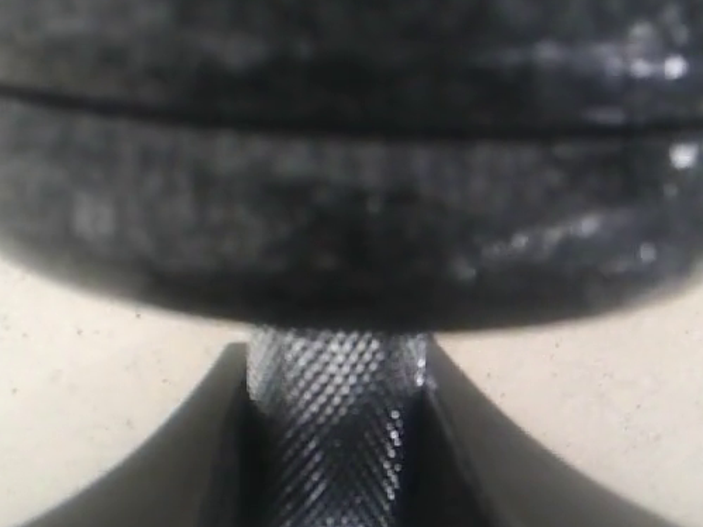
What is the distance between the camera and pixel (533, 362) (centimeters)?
~19.8 cm
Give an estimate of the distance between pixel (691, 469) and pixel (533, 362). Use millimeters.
~53 mm
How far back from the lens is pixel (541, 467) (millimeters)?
~86 mm
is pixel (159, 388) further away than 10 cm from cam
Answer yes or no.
Yes
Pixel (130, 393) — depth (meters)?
~0.183 m
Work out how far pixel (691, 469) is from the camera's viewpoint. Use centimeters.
~20.1 cm
